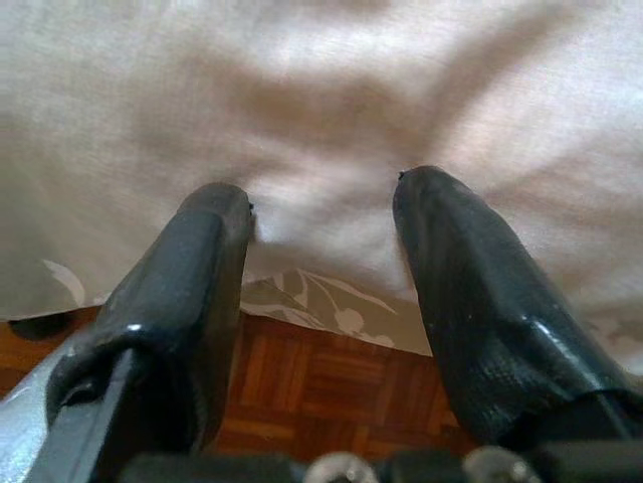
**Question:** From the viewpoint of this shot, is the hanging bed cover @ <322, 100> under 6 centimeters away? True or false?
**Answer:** False.

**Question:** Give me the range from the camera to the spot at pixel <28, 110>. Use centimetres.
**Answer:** About 9 centimeters from the camera.

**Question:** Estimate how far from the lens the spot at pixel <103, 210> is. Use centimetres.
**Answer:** It's about 11 centimeters away.

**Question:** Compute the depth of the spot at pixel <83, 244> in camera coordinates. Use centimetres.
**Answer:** Maybe 13 centimeters.

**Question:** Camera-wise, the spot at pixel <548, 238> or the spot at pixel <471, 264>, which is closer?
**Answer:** It's the spot at pixel <471, 264>.

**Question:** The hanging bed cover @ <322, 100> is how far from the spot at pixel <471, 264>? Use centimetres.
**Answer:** Straight line: 5 centimeters.

